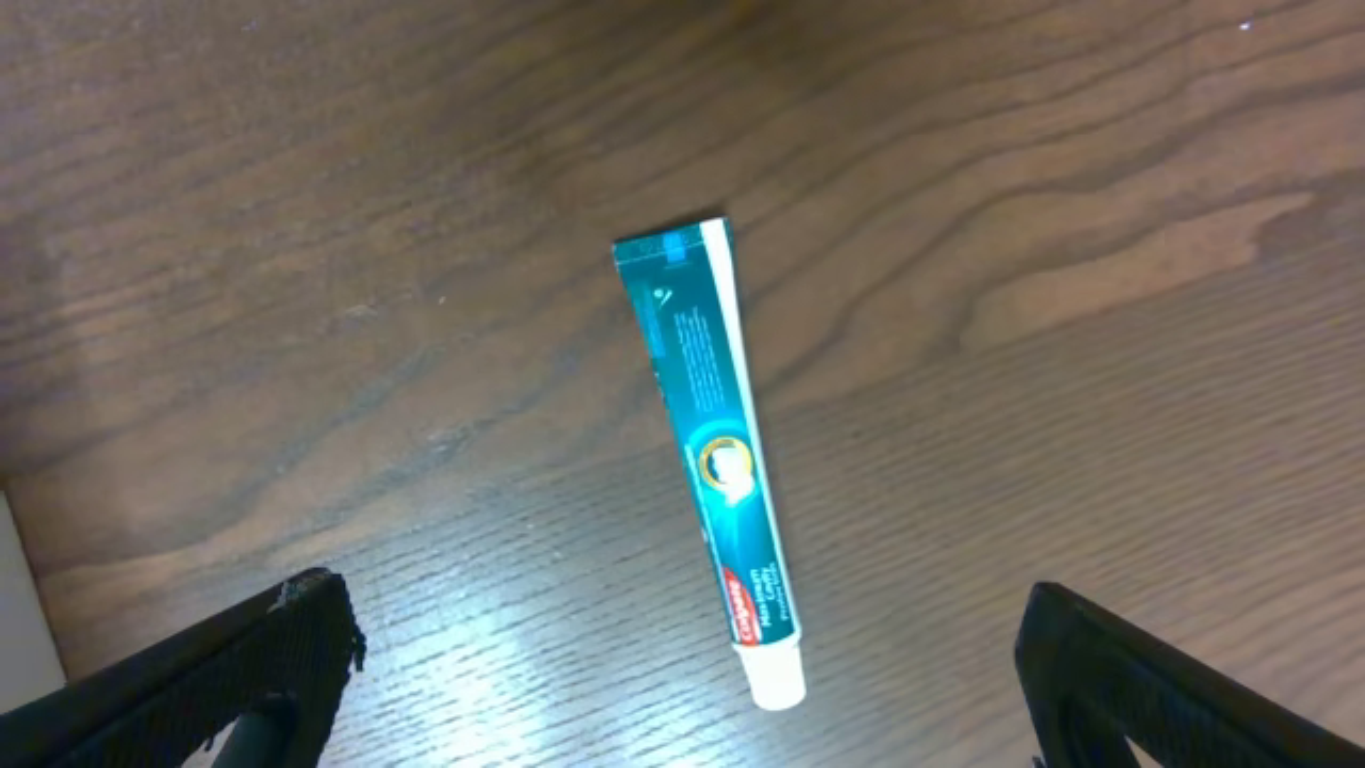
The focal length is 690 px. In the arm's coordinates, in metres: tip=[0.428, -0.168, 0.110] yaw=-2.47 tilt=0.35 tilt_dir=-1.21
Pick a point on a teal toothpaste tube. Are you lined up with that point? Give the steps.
Teal toothpaste tube: pixel (675, 265)
Going straight down, the gripper lands at: (634, 458)
Offset right in the image: about 0.011 m
Offset up in the image: about 0.058 m
Image right, in the arm's axes = (cos(yaw), sin(yaw)) = (cos(-2.47), sin(-2.47)) = (-0.783, -0.622)
Image up, in the arm's axes = (-sin(yaw), cos(yaw)) = (0.622, -0.783)
Move = offset right * image right + offset up * image up = 0.011 * (-0.783, -0.622) + 0.058 * (0.622, -0.783) = (0.027, -0.052) m
Target = tip + move = (0.428, -0.168) + (0.027, -0.052) = (0.455, -0.220) m
Distance to move = sqrt(0.027^2 + (-0.052)^2) = 0.059 m
Lined up (within 0.02 m)? 0.059 >= 0.02, so no
